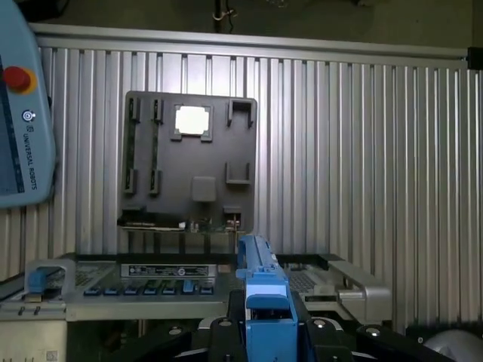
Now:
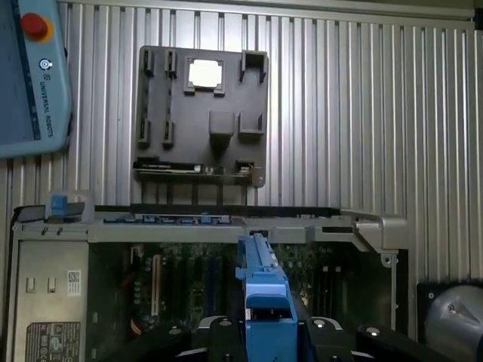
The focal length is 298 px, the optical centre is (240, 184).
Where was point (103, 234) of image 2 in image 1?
[81, 313]
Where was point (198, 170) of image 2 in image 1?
[183, 226]
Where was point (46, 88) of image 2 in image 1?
[29, 140]
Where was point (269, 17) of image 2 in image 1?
[257, 59]
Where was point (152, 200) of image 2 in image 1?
[138, 249]
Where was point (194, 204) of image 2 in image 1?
[181, 253]
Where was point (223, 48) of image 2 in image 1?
[210, 92]
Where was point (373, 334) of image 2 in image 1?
on the gripper
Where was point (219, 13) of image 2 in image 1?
[206, 56]
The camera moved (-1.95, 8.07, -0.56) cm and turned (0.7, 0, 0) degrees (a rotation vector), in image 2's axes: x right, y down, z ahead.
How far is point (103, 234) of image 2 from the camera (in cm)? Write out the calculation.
Match in image 1: (81, 313)
Lens distortion: small
Corrected for the turn = (81, 313) rotated by (-0.7, 0, 0) degrees = (80, 317)
Disparity in y = 317 - 234 = 83 px
Pixels from centre = 317 - 184 = 133 px
Depth = (focal length * move down - pixels from centre * move ahead) / disparity = (298 * 8.07 - 133 * (-0.56)) / 83 = (2404.86 - (-74.48)) / 83 = 2479.34 / 83 = 29.9 cm
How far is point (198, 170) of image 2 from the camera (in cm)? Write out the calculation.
Match in image 1: (183, 226)
Lens distortion: small
Corrected for the turn = (183, 226) rotated by (-0.7, 0, 0) degrees = (183, 230)
Disparity in y = 230 - 170 = 60 px
Pixels from centre = 230 - 184 = 46 px
Depth = (focal length * move down - pixels from centre * move ahead) / disparity = (298 * 8.07 - 46 * (-0.56)) / 60 = (2404.86 - (-25.76)) / 60 = 2430.62 / 60 = 40.5 cm
